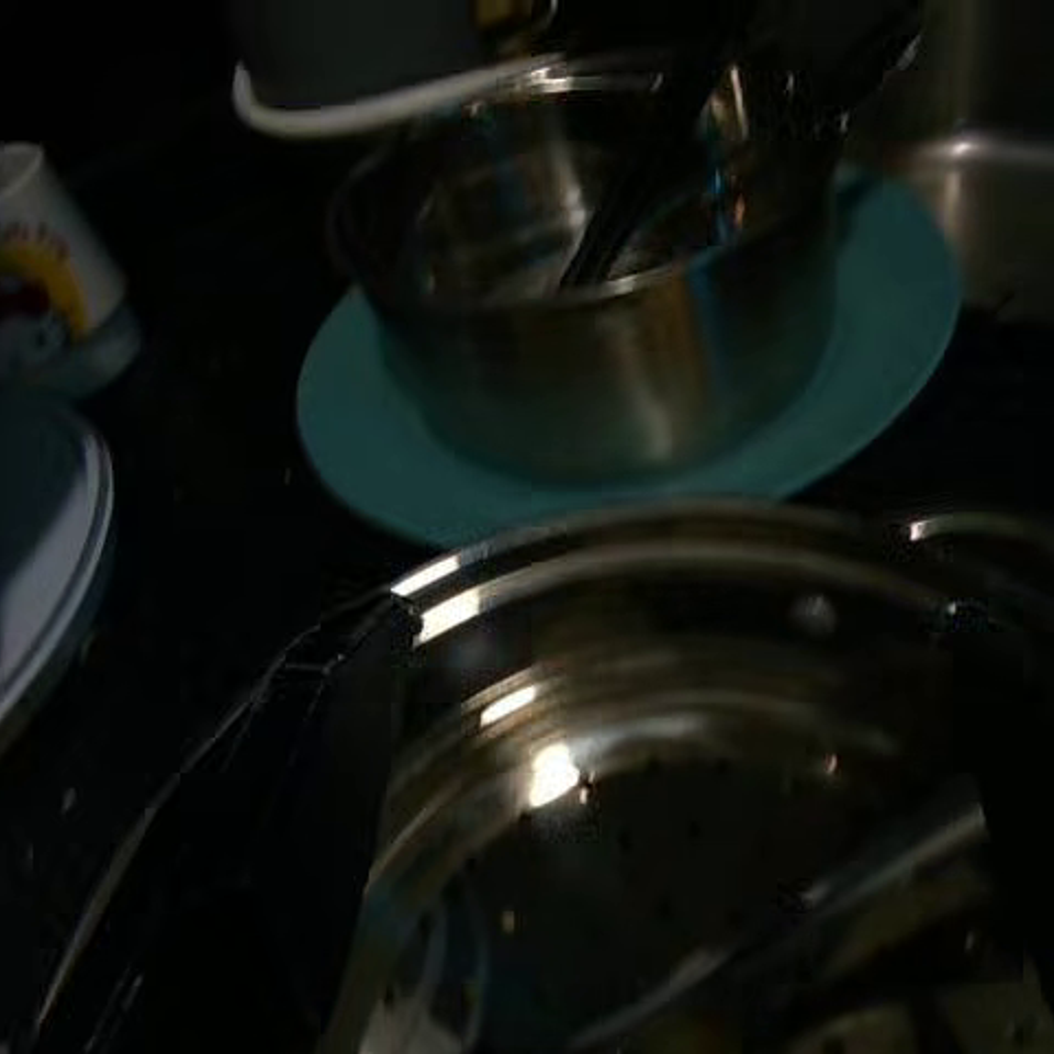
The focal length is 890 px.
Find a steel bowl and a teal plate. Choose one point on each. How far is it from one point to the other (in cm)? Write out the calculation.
Steel bowl: at (642, 372), depth ≈ 24.2 cm
Teal plate: at (374, 451), depth ≈ 28.3 cm
Gap across the image ≈ 8.6 cm
Depth gap = 28.3 − 24.2 = 4.1 cm
Straight-line distance = √(gap across the image² + depth gap²) = √(8.6² + 4.1²) = 9.5 cm
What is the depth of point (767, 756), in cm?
19.0
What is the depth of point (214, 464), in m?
0.320
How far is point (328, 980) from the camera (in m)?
0.070
